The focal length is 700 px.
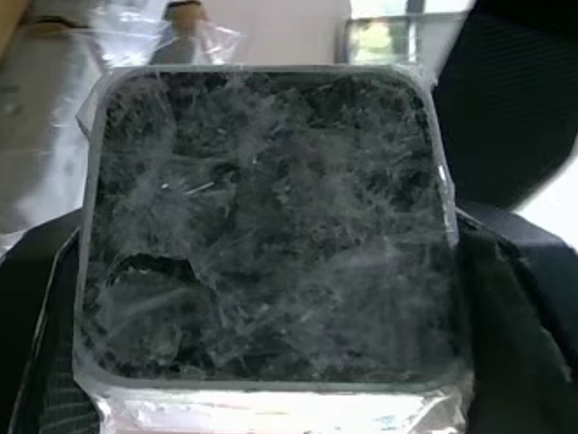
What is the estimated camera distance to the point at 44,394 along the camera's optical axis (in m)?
0.064

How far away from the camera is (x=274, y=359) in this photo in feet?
0.248

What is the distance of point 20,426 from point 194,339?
22 millimetres

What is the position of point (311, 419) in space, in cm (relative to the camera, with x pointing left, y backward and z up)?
(-0.2, -8.0, -2.2)

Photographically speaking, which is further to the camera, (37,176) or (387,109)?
(37,176)

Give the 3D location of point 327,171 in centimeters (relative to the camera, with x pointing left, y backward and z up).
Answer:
(-0.5, -8.7, 0.6)

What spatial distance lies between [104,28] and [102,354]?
0.090 metres

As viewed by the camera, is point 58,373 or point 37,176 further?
point 37,176

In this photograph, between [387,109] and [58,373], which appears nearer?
[58,373]

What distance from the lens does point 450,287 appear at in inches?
3.21

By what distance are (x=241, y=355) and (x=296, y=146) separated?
0.027 meters

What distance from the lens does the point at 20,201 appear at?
0.389 ft

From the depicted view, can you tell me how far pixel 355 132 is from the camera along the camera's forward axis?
0.090 m

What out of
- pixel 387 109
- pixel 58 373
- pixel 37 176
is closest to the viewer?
pixel 58 373

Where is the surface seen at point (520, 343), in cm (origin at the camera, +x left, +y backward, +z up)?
(-2.2, -7.0, -1.2)

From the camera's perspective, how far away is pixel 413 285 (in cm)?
8.1

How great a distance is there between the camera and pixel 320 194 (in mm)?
85

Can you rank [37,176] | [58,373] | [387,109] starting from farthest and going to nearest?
1. [37,176]
2. [387,109]
3. [58,373]

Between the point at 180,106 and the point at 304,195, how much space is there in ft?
0.066

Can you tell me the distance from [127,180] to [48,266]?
0.014 metres

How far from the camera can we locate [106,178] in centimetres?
8.3

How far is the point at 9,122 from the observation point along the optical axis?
0.413 feet
